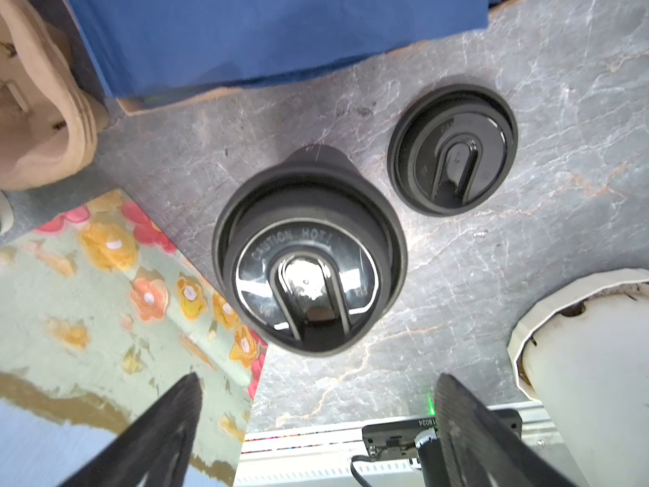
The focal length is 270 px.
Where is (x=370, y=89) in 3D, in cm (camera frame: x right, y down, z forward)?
(3.2, -10.0, 18.8)

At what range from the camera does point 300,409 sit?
1.205ft

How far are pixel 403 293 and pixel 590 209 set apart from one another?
16.1 cm

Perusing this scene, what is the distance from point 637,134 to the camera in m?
0.198

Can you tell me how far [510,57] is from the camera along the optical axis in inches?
6.99

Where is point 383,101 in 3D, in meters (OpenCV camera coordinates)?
(0.041, -0.094, 0.191)

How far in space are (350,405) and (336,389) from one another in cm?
3.4

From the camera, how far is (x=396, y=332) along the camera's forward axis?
0.296 m

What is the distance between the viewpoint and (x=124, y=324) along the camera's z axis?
183mm

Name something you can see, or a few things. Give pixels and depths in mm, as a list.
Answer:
- lidded takeout coffee (308, 270): 112 mm

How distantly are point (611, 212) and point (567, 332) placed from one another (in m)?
0.104

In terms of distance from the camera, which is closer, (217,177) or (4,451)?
(4,451)

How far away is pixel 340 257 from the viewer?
108mm

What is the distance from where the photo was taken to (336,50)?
14.1 centimetres

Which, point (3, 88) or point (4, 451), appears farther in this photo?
point (3, 88)

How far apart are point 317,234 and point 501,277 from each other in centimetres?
23.0

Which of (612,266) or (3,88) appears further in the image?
(612,266)

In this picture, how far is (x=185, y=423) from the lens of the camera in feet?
0.280
